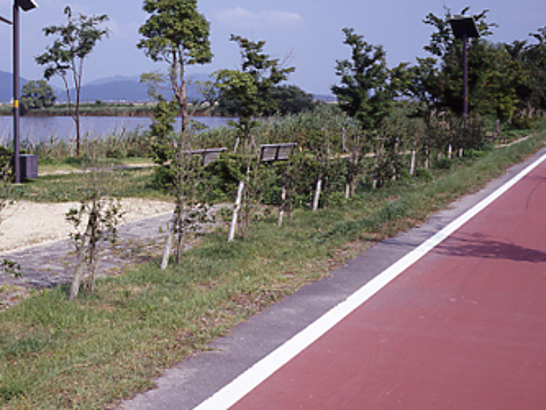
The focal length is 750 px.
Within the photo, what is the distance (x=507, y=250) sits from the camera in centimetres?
925

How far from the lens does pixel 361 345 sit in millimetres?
5273

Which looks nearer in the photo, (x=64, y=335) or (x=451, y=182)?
(x=64, y=335)

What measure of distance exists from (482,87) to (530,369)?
28004mm

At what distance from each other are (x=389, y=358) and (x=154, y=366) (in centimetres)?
151

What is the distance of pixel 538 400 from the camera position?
443cm

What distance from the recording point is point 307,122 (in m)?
31.8

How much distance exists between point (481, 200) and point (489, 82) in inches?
796

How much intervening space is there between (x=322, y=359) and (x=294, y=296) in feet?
5.93

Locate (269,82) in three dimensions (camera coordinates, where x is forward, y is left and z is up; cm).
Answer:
(2220, 13, 355)

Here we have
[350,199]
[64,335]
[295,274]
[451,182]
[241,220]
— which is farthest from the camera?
[451,182]

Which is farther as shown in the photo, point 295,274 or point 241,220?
point 241,220

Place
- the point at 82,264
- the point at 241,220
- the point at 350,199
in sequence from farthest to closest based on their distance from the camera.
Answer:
the point at 350,199
the point at 241,220
the point at 82,264

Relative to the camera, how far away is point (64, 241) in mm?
9317

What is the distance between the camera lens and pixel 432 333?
18.6 ft

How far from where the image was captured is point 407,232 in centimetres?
1057

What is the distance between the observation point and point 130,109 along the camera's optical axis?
220 feet

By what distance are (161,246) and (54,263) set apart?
1540 millimetres

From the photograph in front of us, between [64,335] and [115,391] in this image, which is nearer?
[115,391]

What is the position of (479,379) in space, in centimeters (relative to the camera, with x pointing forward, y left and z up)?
(472, -119, -103)

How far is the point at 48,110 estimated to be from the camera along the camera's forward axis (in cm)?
6049

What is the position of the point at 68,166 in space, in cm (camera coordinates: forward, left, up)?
(2270, 632, 120)

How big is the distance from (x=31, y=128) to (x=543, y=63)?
41759 mm
